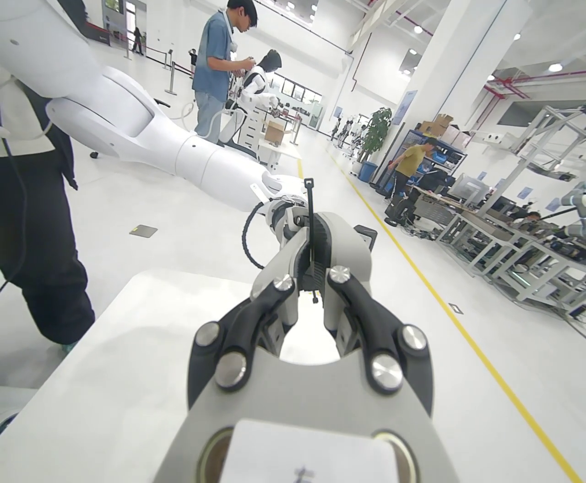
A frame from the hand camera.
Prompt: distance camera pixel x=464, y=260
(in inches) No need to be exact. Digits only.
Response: 131

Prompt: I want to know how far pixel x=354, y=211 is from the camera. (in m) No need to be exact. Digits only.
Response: 3.44

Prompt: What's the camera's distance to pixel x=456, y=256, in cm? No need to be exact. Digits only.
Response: 337

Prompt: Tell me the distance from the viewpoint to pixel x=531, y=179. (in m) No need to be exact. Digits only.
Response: 3.69

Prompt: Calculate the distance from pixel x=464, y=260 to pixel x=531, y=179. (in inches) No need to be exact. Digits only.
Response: 82

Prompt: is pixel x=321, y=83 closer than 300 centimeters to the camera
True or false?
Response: false

